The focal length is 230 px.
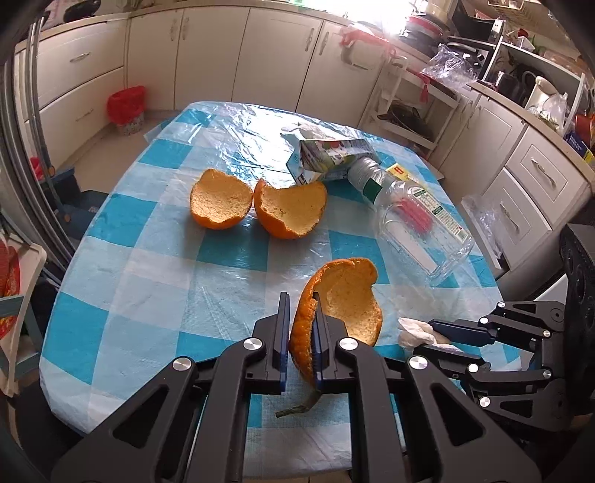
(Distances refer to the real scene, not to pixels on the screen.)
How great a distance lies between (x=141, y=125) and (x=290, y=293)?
4.598 ft

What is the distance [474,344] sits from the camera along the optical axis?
122 millimetres

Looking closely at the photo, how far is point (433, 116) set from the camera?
97.4 centimetres

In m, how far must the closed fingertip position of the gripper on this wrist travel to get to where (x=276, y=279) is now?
0.04

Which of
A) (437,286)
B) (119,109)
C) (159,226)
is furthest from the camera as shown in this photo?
(119,109)

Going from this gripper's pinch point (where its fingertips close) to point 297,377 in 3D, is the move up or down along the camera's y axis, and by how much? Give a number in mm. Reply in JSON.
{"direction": "down", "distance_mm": 50}

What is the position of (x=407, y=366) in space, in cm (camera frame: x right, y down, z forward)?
(3.8, 4.3, 6.3)

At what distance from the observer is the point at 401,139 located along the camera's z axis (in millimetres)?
990

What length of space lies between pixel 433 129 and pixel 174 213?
4.318ft

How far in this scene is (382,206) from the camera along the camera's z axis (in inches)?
8.97

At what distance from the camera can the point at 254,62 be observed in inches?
35.30

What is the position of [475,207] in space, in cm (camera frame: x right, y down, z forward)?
(65.9, -12.4, 64.3)

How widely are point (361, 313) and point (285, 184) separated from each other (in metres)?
0.17

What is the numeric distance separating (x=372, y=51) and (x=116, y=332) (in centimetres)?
121.6

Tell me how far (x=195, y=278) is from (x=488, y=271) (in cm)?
37.1

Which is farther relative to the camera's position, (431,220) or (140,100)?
(140,100)

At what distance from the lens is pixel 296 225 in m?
0.20

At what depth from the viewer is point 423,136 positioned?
3.155ft

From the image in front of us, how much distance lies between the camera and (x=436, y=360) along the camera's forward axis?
0.389 feet

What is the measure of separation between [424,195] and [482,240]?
63.2 cm

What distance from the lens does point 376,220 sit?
0.819 feet

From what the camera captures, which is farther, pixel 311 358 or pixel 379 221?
pixel 379 221

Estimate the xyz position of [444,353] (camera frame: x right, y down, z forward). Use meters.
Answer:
(0.099, 0.075, 0.115)

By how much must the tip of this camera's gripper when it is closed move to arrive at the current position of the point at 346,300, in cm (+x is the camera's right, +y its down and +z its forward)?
(3.3, 0.2, 0.9)

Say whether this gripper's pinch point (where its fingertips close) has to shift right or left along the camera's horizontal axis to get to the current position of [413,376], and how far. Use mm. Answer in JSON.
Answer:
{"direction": "right", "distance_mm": 38}

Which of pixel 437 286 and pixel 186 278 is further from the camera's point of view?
pixel 437 286

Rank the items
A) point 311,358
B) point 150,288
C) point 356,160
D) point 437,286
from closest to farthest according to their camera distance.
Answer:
point 311,358 < point 150,288 < point 437,286 < point 356,160
